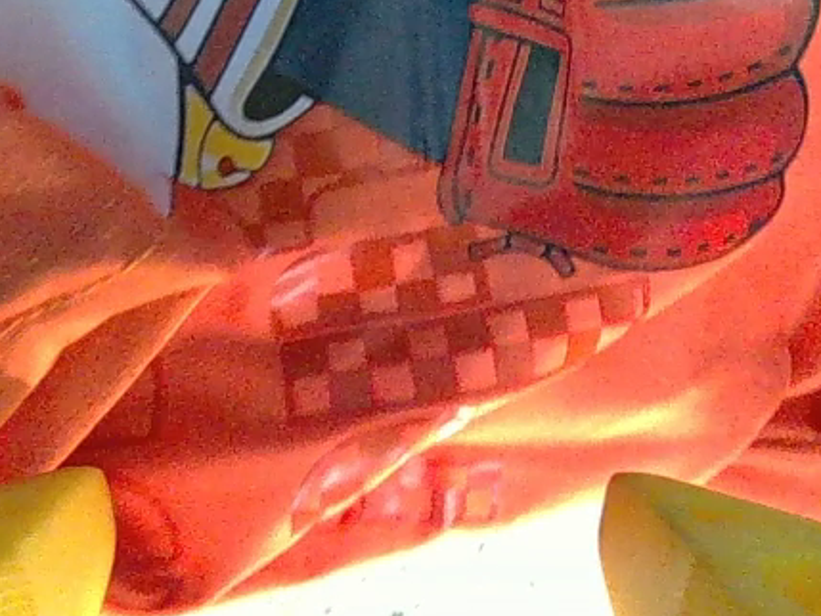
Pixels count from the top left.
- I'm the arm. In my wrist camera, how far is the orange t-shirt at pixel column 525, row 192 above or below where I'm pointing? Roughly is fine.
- 20 mm up
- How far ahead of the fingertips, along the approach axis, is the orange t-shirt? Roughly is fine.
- 54 mm
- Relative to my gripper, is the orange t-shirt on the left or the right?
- right
